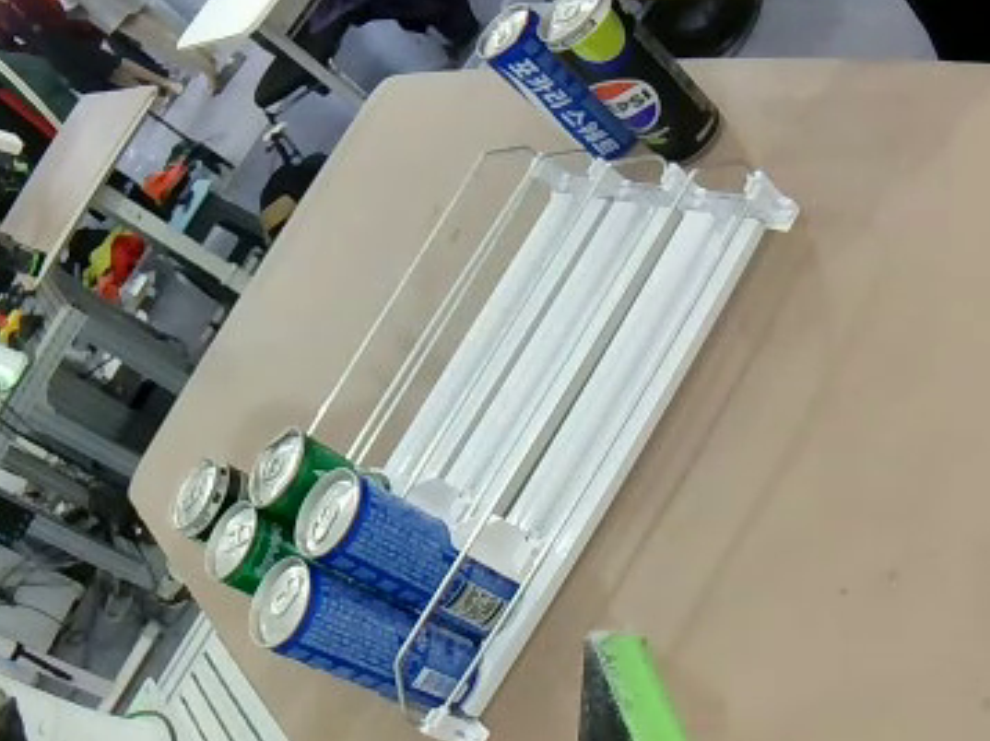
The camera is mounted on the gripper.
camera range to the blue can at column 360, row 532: 516 mm
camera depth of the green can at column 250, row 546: 581 mm
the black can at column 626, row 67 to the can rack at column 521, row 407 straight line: 237 mm
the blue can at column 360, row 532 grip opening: 51 mm
